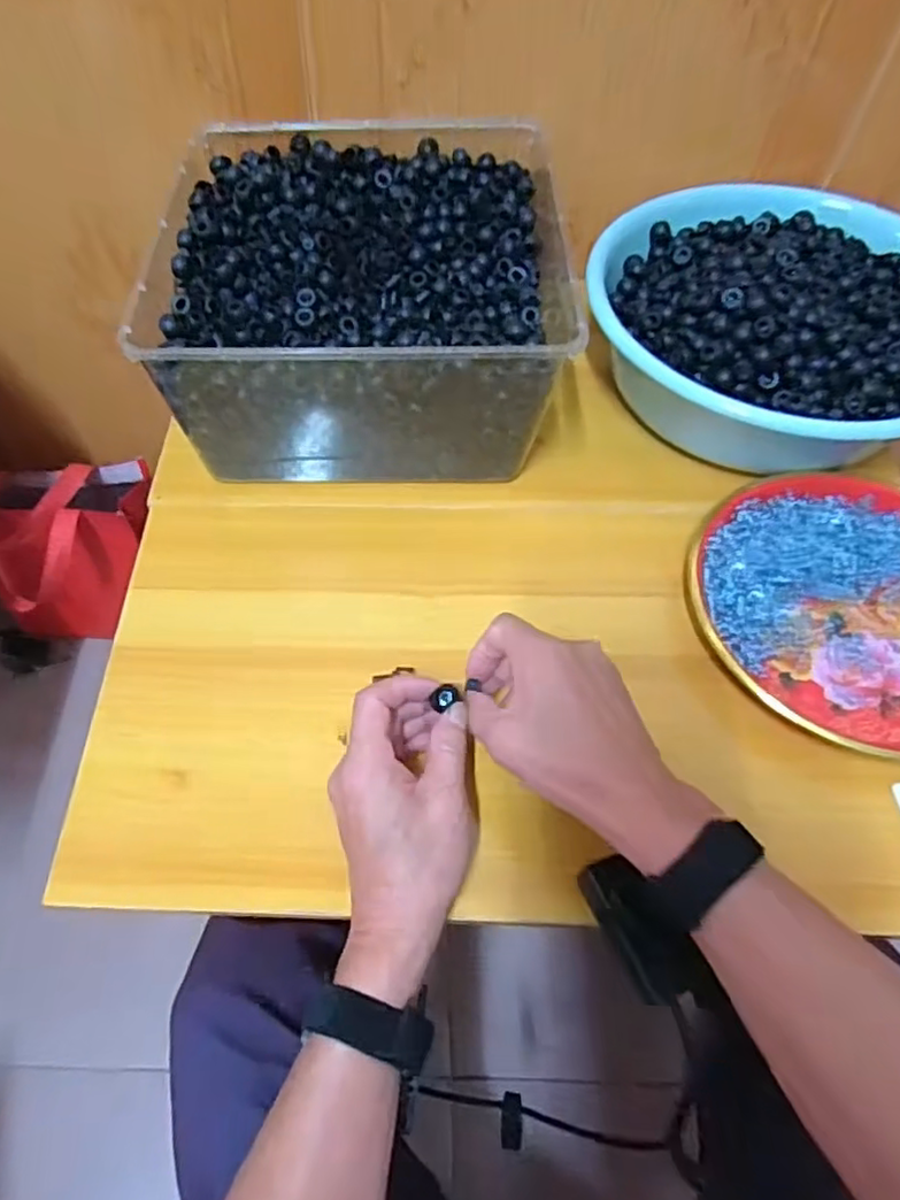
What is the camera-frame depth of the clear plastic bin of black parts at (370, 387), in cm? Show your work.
Opposite edges: (119, 328), (585, 328)
Real size across the view ~ 38.2 cm
Apparent size = 585 - 119 = 466 px
Focal length ~ 710 px
Depth = focal length * real size / apparent size = 710 * 38.2 / 466 = 58.2 cm
